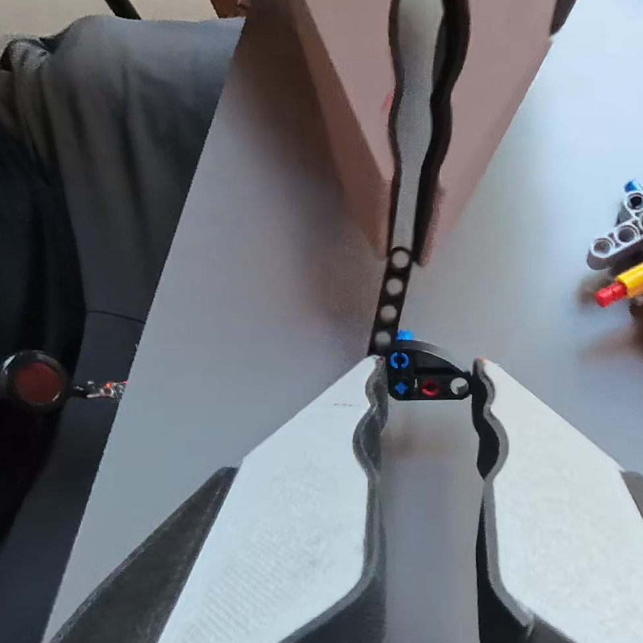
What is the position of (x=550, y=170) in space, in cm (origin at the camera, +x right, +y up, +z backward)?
(8.1, 5.2, -18.4)

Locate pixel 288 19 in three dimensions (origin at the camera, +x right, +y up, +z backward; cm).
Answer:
(-0.9, 12.0, -25.0)

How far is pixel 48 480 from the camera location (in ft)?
1.028

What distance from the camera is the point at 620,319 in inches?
6.08

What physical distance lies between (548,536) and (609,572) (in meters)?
0.010

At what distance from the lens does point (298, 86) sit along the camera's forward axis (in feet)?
0.766

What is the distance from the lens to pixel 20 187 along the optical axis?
13.71 inches

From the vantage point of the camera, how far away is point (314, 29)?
136 millimetres

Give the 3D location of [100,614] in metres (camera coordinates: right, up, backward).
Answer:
(-0.028, -0.039, -0.071)

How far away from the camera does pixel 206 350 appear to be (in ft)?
0.642

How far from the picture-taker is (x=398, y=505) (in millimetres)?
152

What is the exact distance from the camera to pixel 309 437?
4.06 inches

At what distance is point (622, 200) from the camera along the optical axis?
0.171 m
